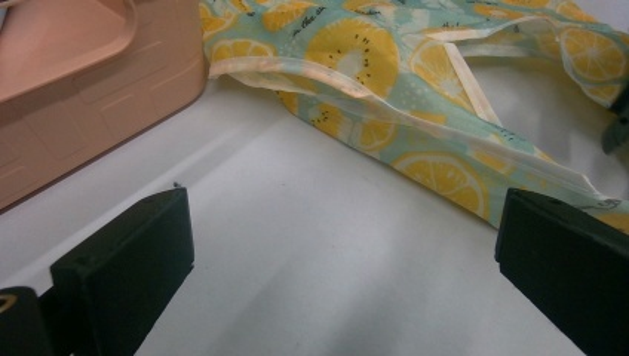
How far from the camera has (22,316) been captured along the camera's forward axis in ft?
0.153

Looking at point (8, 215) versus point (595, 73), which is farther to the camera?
point (595, 73)

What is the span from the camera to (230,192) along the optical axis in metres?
0.157

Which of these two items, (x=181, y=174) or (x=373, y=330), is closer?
(x=373, y=330)

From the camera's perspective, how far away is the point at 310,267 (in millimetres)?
139

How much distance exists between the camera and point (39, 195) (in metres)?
0.146

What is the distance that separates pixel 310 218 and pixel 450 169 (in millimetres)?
71

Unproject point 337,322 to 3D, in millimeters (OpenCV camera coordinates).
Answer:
(9, 57, 126)

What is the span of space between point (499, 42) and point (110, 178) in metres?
0.266

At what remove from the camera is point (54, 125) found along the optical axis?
0.431 feet

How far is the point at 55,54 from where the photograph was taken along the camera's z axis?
20.4 cm

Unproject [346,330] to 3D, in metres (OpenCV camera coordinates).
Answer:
(0.012, 0.059, 0.125)

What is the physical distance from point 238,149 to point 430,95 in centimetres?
10.0

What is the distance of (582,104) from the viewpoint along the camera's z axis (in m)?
0.224

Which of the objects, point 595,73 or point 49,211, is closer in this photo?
point 49,211

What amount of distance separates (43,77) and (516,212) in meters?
0.160

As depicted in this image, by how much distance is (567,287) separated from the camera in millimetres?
69
